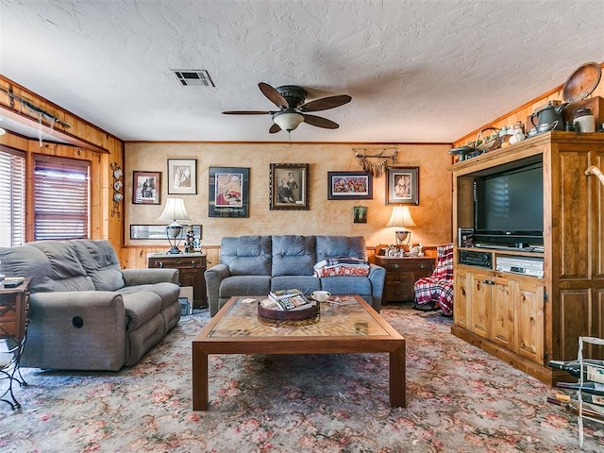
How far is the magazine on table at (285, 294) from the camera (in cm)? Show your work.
Edges: (269, 296), (302, 291)
Physical span: about 27.3 cm
Span in the image = sqrt((302 - 269)^2 + (296 - 291)^2) = 33 px
Focal length: about 320 px
Distance = focal length * physical span / span in the image = 320 * 27.3 / 33 = 264.7 cm
